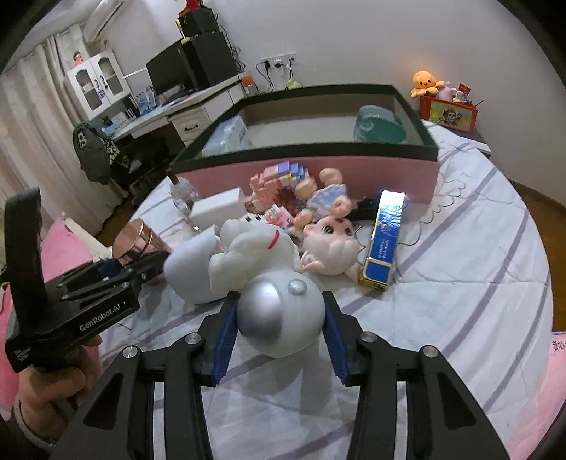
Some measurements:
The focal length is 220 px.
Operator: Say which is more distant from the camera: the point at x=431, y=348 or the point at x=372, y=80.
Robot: point at x=372, y=80
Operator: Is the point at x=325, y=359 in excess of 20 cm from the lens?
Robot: no
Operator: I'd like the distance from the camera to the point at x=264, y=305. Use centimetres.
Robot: 8.8
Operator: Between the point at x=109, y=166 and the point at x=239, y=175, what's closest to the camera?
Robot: point at x=239, y=175
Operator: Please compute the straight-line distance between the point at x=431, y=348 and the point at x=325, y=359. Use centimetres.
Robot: 7.1
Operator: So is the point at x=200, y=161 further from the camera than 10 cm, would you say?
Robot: yes
